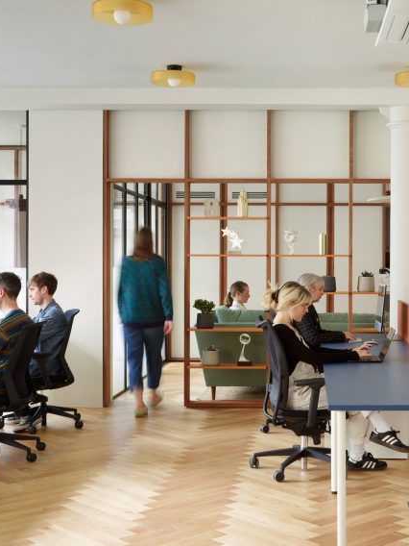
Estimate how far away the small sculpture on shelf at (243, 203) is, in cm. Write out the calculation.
Opposite edges: (242, 189), (242, 217)
Physical size ≈ 26.3 cm
Size in the image = 217 − 189 = 28 px
Focal length ≈ 750 px
Distance = focal length × physical size ÷ size in the image = 750 × 26.3 ÷ 28 = 704.5 cm
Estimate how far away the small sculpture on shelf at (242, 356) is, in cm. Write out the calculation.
Opposite edges: (244, 333), (244, 365)
Physical size ≈ 31.0 cm
Size in the image = 365 − 333 = 32 px
Distance = focal length × physical size ÷ size in the image = 750 × 31.0 ÷ 32 = 726.6 cm
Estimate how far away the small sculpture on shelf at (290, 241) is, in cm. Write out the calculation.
Opposite edges: (291, 229), (288, 253)
Physical size ≈ 24.3 cm
Size in the image = √((291 − 288)² + (253 − 229)²) = 24 px
Distance = focal length × physical size ÷ size in the image = 750 × 24.3 ÷ 24 = 759.4 cm
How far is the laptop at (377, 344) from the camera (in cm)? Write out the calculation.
Opposite edges: (390, 327), (372, 362)
Physical size ≈ 25.0 cm
Size in the image = √((390 − 372)² + (362 − 327)²) = 39 px
Distance = focal length × physical size ÷ size in the image = 750 × 25.0 ÷ 39 = 480.8 cm
